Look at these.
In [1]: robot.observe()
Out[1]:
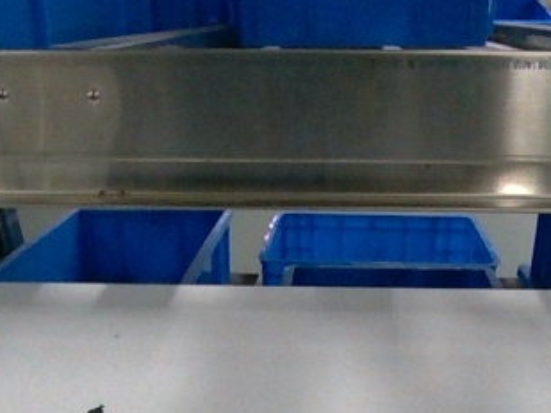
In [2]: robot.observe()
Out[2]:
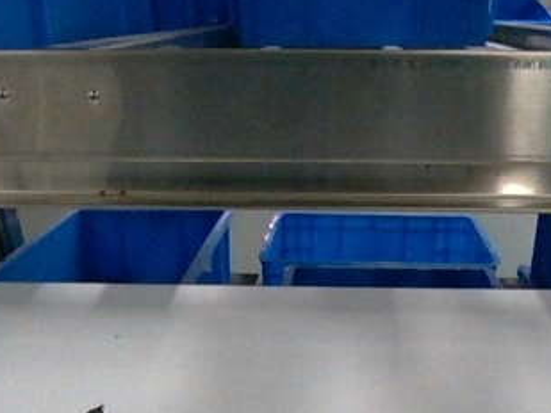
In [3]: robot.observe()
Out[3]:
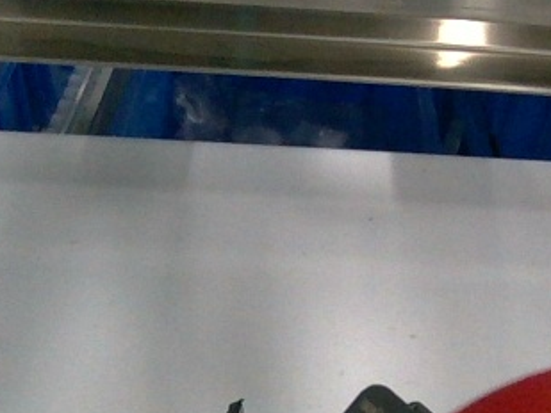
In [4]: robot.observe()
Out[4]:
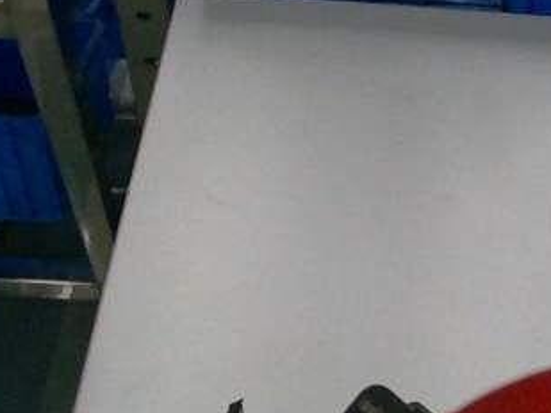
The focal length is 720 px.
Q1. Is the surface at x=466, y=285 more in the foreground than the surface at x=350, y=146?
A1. Yes

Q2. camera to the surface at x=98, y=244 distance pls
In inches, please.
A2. 35.7 inches

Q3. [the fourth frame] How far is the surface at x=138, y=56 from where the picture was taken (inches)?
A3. 28.6 inches

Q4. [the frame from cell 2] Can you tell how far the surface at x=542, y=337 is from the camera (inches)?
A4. 18.0 inches

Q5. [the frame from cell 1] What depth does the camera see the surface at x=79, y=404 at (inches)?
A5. 16.6 inches

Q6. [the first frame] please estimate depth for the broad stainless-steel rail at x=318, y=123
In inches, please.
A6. 17.5 inches

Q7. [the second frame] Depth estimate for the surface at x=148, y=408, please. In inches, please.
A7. 16.3 inches

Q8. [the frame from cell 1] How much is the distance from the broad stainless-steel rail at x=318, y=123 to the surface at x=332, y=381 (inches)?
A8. 6.2 inches

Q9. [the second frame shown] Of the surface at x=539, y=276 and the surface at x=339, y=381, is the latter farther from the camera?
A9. No

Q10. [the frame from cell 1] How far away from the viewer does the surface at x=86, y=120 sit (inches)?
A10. 17.8 inches

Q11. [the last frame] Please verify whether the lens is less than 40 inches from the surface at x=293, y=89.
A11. Yes

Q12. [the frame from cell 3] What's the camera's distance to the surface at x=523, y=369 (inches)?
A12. 12.2 inches

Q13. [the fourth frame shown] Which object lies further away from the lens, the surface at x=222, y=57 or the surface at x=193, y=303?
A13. The surface at x=222, y=57

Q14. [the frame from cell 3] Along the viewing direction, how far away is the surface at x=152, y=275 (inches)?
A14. 13.4 inches

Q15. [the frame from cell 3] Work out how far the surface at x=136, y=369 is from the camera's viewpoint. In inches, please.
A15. 12.2 inches

